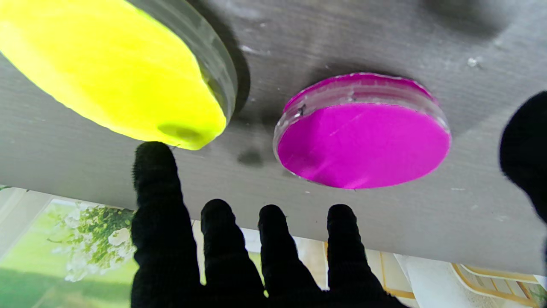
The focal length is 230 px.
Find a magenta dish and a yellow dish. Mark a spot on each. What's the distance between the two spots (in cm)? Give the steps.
Magenta dish: pixel (363, 141), depth ~ 11.3 cm
Yellow dish: pixel (110, 72), depth ~ 8.9 cm
Gap across the image ~ 10.8 cm
Depth gap = 11.3 - 8.9 = 2.4 cm
Distance = sqrt(gap across the image**2 + depth gap**2) = sqrt(10.8**2 + 2.4**2) = 11.1 cm
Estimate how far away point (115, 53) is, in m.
0.081
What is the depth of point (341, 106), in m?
0.094
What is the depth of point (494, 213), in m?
0.219
